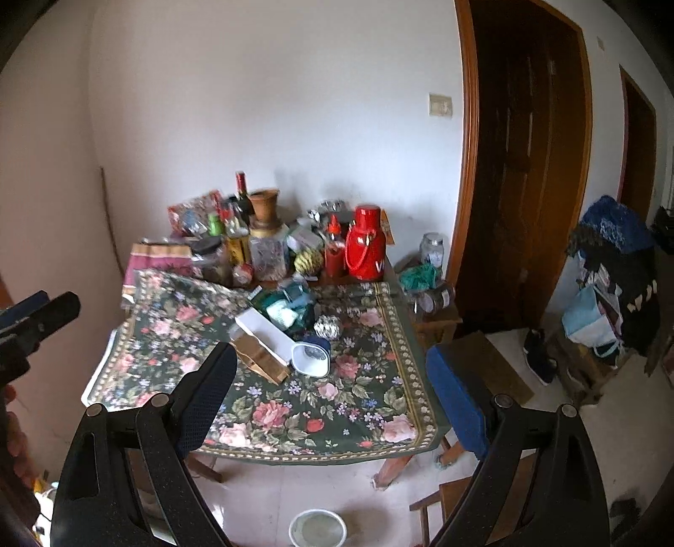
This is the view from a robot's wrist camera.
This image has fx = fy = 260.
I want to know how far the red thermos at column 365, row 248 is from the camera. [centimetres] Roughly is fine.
62 cm
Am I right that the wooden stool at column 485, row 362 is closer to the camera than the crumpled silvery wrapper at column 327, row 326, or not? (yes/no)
no
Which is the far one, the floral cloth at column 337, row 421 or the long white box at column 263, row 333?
the long white box
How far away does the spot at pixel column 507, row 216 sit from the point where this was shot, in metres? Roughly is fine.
1.45 m
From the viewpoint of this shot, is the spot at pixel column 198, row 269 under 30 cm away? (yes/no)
no
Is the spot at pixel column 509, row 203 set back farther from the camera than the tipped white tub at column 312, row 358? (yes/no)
yes
